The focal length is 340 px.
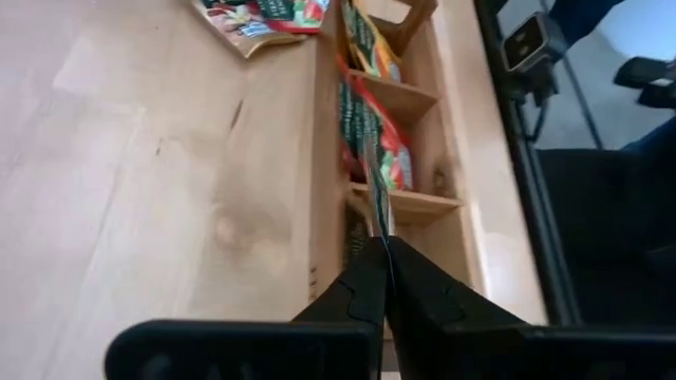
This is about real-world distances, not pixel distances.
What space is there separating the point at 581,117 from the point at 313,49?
2.134 meters

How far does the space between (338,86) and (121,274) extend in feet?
0.474

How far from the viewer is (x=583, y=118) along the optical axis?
6.192ft

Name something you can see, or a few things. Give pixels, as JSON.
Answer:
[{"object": "pale sachet", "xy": [377, 209]}]

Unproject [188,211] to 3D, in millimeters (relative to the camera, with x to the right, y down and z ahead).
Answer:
(-82, 10, 182)

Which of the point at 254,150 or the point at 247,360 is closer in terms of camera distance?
the point at 247,360

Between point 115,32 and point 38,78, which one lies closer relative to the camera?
point 38,78

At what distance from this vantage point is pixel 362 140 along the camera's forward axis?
177 millimetres

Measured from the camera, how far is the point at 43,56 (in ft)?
0.622

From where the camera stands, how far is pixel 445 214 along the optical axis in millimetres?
192

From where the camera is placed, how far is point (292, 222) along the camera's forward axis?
0.201m

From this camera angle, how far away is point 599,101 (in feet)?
6.699

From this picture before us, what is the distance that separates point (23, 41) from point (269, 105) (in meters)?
0.137

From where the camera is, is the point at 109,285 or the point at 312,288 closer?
the point at 109,285

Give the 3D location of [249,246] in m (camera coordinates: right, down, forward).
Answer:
(-0.050, 0.029, 0.186)

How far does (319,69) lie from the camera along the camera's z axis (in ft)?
0.813

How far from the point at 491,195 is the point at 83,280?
0.267 metres

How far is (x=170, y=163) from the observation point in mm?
190
